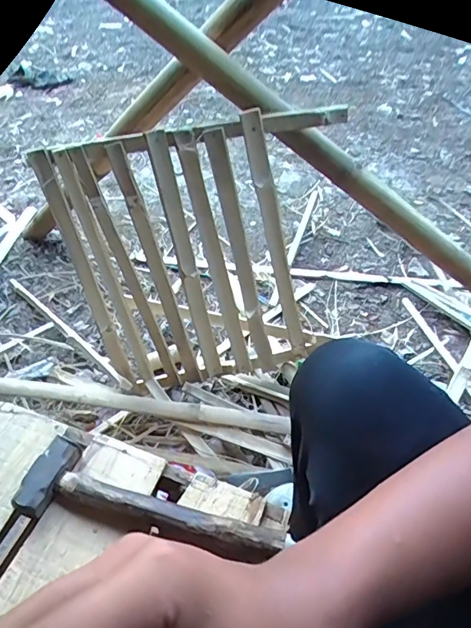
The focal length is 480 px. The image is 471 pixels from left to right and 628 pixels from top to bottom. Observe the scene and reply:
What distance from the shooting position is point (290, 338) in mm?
942

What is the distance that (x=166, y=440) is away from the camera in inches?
36.48

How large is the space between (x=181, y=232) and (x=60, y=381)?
412mm

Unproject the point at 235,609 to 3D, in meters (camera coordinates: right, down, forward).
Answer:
(0.000, 0.108, 0.174)

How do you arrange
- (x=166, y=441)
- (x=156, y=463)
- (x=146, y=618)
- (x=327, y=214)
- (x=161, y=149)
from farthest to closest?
1. (x=327, y=214)
2. (x=166, y=441)
3. (x=161, y=149)
4. (x=156, y=463)
5. (x=146, y=618)

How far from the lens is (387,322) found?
1131mm

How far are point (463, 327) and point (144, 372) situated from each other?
724mm

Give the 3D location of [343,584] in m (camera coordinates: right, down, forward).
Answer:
(0.048, 0.121, 0.212)

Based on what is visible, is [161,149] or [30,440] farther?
[161,149]

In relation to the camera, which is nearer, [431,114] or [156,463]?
[156,463]

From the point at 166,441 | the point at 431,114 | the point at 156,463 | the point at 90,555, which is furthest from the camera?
the point at 431,114

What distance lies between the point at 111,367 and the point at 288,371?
0.358 m

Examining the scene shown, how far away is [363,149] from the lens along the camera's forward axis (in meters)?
1.640

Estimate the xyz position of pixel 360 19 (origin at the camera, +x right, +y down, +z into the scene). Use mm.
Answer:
(652, -1539, 2485)

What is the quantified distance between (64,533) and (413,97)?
186.7 centimetres

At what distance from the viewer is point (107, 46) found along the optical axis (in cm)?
227.9

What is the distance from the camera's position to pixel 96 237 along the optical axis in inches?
31.03

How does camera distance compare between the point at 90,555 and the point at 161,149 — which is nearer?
the point at 90,555

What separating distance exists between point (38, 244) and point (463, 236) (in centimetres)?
114.1

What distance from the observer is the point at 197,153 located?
2.295ft

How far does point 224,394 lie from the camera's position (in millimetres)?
1009

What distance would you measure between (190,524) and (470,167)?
1457 mm

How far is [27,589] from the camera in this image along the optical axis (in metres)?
0.447
